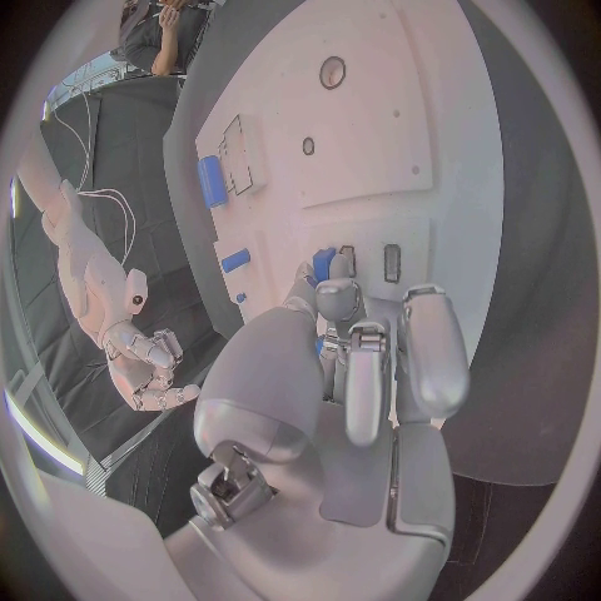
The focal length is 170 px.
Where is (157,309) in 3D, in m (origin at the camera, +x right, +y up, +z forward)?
(-0.890, -0.029, 0.810)

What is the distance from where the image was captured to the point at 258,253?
0.209 m

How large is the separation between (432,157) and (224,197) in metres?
0.250

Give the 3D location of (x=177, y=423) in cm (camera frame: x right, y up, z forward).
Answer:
(-78.4, -60.0, 78.5)

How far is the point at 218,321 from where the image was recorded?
549mm

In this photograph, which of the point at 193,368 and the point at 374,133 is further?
the point at 193,368

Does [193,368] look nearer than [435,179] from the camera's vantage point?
No

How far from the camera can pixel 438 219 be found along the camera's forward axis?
0.275ft

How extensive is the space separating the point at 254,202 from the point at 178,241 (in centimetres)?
100.1

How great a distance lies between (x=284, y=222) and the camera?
17.1 centimetres

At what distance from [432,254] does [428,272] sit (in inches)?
0.45

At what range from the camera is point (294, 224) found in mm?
163

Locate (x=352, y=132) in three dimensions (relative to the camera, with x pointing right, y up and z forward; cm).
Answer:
(3.4, 9.5, 9.1)

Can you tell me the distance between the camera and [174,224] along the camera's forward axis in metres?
0.813

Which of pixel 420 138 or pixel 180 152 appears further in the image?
pixel 180 152

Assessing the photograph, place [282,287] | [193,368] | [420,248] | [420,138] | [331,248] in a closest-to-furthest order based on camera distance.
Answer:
[420,138]
[420,248]
[331,248]
[282,287]
[193,368]

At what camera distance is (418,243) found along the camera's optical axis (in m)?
0.094

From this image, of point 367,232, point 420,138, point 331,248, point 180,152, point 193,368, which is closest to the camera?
point 420,138

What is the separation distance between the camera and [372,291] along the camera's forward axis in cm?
13.2

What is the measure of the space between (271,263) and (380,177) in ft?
0.502

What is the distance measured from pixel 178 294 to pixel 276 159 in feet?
3.689

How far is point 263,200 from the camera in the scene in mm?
179

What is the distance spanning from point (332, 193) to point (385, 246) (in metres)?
0.052
